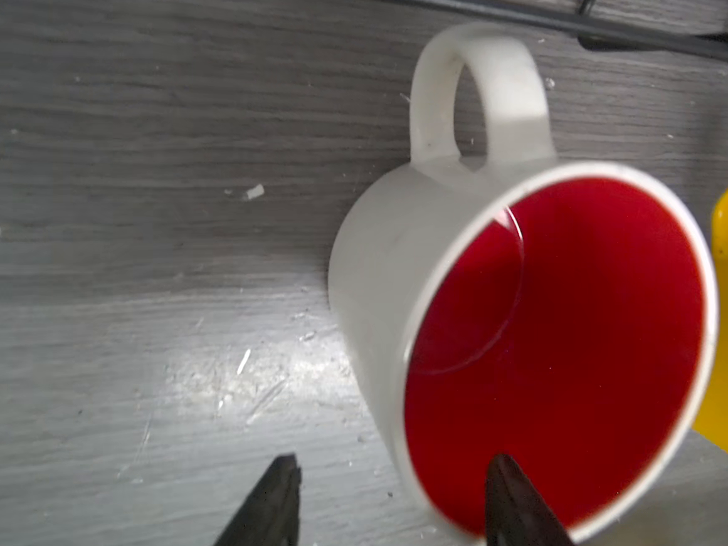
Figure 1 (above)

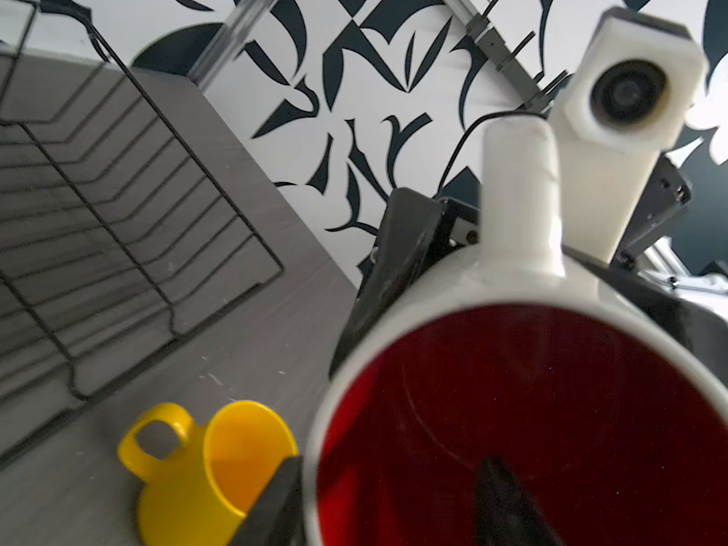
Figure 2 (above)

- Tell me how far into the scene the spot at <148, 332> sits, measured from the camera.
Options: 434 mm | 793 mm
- 434 mm
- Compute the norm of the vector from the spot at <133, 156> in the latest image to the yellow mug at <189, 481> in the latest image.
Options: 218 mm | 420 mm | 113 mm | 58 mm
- 420 mm
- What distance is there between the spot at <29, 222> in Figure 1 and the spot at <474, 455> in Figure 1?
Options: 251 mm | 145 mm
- 145 mm
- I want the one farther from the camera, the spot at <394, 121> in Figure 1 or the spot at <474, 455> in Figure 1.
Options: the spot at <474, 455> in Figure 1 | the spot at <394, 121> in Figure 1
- the spot at <394, 121> in Figure 1
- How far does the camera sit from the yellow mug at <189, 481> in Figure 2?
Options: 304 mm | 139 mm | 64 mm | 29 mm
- 304 mm
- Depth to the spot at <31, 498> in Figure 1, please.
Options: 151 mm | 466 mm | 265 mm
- 151 mm
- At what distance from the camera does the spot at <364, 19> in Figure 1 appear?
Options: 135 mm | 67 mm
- 135 mm
